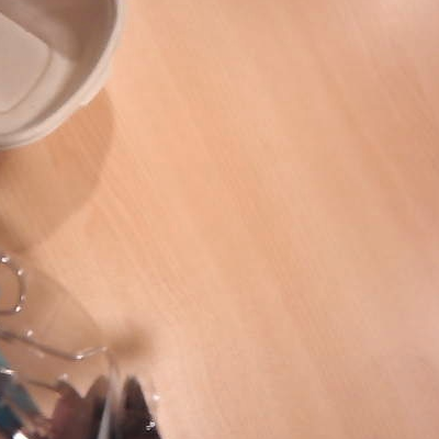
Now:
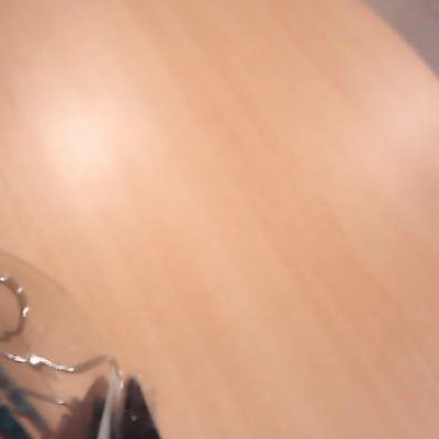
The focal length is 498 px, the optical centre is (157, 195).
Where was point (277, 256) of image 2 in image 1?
[333, 113]
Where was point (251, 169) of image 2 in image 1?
out of view
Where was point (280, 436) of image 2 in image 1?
[328, 326]
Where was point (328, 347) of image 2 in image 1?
[388, 225]
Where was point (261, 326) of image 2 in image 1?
[311, 200]
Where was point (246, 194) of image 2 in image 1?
[298, 31]
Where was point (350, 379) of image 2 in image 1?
[410, 261]
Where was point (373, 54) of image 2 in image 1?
out of view
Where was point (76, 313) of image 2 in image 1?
[83, 182]
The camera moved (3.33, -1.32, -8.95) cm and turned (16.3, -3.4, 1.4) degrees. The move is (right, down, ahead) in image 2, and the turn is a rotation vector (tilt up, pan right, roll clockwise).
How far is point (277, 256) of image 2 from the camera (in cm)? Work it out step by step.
In image 1: (333, 113)
Lens distortion: small
Corrected for the turn = (333, 113) rotated by (-16.3, 3.4, -1.4) degrees = (365, 251)
Shift in x = 365 - 277 = 88 px
Pixels from centre = 365 - 157 = 208 px
Depth = (focal length * move right - pixels from centre * move ahead) / shift = (498 * 3.33 - 208 * (-8.95)) / 88 = (1658.34 - (-1861.6)) / 88 = 3519.94 / 88 = 40.0 cm
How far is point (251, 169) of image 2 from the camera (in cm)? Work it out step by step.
In image 1: out of view, so can't triangulate
Depth by eye: about 43.6 cm
